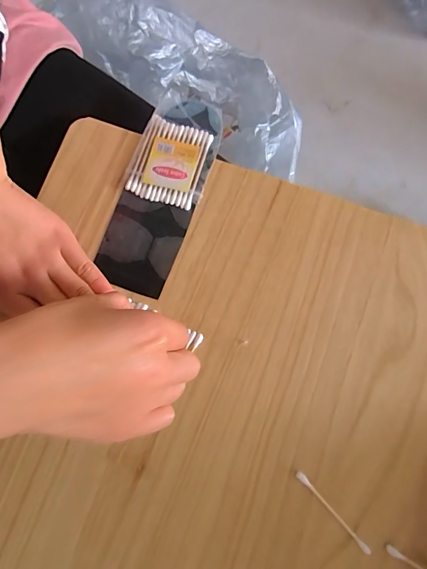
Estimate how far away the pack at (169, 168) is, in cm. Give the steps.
Edges: (180, 125), (154, 202)
True span ~ 6.9 cm
Apparent span = sqrt((180 - 154)**2 + (202 - 125)**2) = 81 px
Focal length ~ 340 px
Depth = focal length * true span / apparent span = 340 * 6.9 / 81 = 29.0 cm
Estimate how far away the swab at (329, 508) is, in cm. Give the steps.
Edges: (296, 472), (371, 554)
True span ~ 7.9 cm
Apparent span = sqrt((371 - 296)**2 + (554 - 472)**2) = 111 px
Depth = focal length * true span / apparent span = 340 * 7.9 / 111 = 24.2 cm
